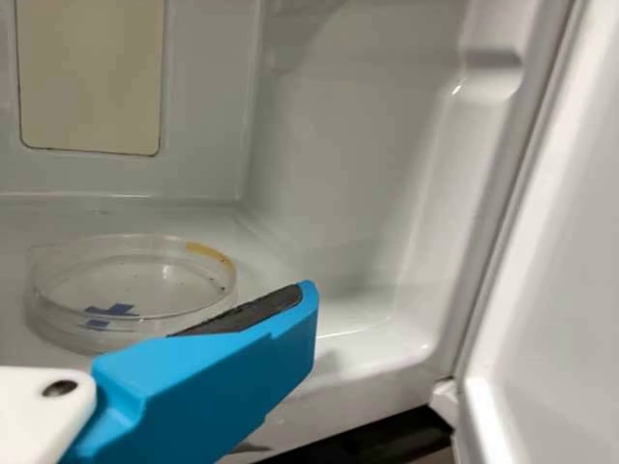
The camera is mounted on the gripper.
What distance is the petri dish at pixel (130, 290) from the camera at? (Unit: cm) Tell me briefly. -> I'd say 22.7 cm.
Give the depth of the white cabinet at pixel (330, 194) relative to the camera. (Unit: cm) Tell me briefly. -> It's roughly 29.6 cm from the lens.
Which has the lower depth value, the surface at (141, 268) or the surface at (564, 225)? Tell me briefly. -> Looks like the surface at (564, 225).
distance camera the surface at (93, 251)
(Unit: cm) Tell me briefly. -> The camera is 24.4 cm from the surface at (93, 251).
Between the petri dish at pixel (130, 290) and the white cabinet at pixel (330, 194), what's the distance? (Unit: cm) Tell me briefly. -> approx 13.9 cm
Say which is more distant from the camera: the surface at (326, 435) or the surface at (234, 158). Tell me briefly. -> The surface at (234, 158) is the farther one.
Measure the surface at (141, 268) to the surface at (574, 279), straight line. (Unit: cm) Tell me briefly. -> I'd say 20.9 cm.
